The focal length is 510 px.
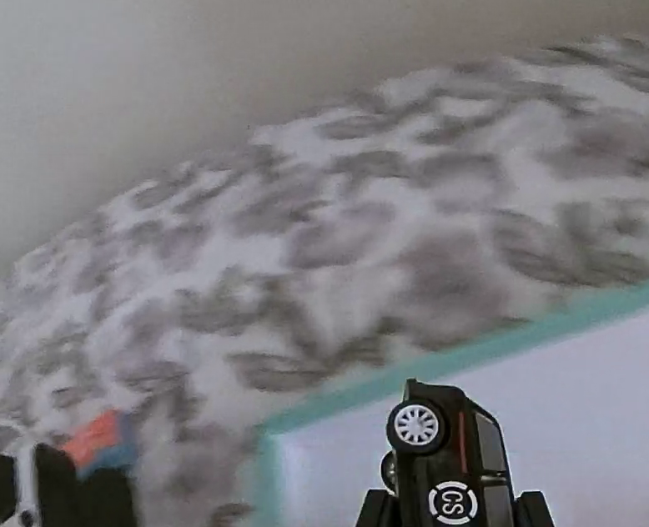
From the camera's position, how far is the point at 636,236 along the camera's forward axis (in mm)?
205

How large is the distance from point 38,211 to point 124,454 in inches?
17.46

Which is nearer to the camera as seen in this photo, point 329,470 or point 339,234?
point 329,470

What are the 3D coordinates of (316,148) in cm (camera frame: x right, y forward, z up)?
(-0.8, 37.6, 8.6)

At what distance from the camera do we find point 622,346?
0.18 meters

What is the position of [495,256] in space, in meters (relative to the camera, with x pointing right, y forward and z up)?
(0.081, 0.237, 0.005)

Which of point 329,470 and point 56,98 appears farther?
point 56,98

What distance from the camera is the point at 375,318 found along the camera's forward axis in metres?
0.25

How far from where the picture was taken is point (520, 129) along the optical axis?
0.29m

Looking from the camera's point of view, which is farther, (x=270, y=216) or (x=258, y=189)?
(x=258, y=189)

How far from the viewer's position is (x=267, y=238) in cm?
33.7

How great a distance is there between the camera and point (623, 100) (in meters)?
0.27

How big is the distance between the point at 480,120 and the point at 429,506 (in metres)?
0.27

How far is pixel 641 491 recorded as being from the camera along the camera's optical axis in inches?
5.67

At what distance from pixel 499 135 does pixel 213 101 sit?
0.936 ft

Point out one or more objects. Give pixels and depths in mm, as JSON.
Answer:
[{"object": "black toy car", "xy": [452, 518], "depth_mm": 92}]

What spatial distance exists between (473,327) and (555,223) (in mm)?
64

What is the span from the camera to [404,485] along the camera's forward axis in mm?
102
